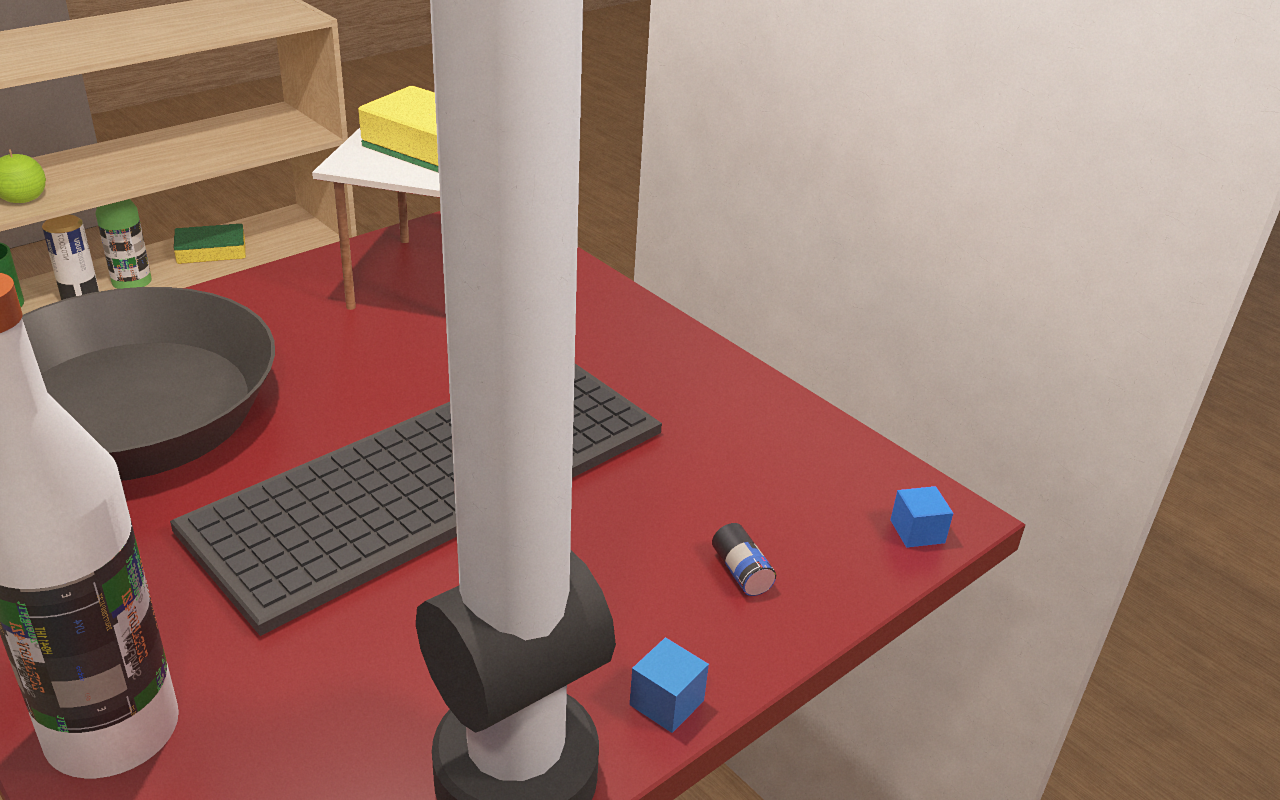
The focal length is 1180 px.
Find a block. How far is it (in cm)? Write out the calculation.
Pixel: (668, 684)
Edges: (647, 715), (689, 652)
Apparent size = sqrt((689 - 647)**2 + (715 - 652)**2) = 76 px
Physical size ~ 4.7 cm
Distance = focal length * physical size / apparent size = 1180 * 4.7 / 76 = 73.0 cm
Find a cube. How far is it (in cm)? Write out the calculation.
Pixel: (921, 516)
Edges: (891, 520), (952, 513)
Apparent size = sqrt((952 - 891)**2 + (520 - 513)**2) = 61 px
Physical size ~ 4.5 cm
Distance = focal length * physical size / apparent size = 1180 * 4.5 / 61 = 87.0 cm
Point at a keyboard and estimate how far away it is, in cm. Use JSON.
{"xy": [366, 508], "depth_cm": 85.4}
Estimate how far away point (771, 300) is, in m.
1.38
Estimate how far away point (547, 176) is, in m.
0.45
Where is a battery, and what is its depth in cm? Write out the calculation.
Pixel: (743, 559)
Edges: (721, 527), (765, 590)
Apparent size = sqrt((765 - 721)**2 + (590 - 527)**2) = 77 px
Physical size ~ 5.5 cm
Distance = focal length * physical size / apparent size = 1180 * 5.5 / 77 = 84.3 cm
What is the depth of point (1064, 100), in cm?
101.2
